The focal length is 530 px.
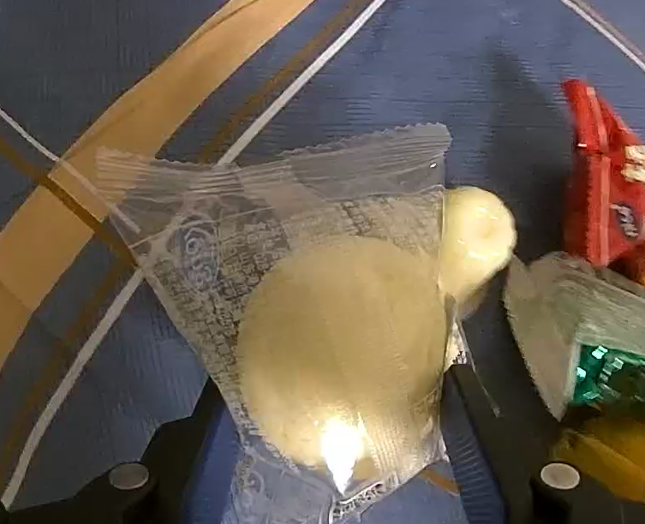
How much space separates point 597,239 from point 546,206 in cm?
4.7

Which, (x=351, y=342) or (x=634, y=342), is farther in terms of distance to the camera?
(x=634, y=342)

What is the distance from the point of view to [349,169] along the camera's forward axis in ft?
0.391

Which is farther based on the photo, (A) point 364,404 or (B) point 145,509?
(A) point 364,404

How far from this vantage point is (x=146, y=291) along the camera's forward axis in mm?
150

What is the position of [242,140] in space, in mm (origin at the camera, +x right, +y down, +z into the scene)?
(-26, -40, 169)

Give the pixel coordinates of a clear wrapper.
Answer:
[324,306]

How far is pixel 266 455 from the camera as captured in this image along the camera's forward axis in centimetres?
10.4

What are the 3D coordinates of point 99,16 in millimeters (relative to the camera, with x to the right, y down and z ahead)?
(-83, -90, 168)

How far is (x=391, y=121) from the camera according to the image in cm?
18.4

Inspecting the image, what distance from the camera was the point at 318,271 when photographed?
0.104 metres

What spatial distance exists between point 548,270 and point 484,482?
0.102 m

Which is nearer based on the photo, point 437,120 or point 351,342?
point 351,342

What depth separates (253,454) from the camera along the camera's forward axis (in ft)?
0.345

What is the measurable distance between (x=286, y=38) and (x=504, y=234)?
4.19 inches

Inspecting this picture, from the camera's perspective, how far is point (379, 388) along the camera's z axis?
4.06 inches

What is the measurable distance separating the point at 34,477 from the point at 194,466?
8.7 centimetres

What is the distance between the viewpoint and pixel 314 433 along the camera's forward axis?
0.336ft
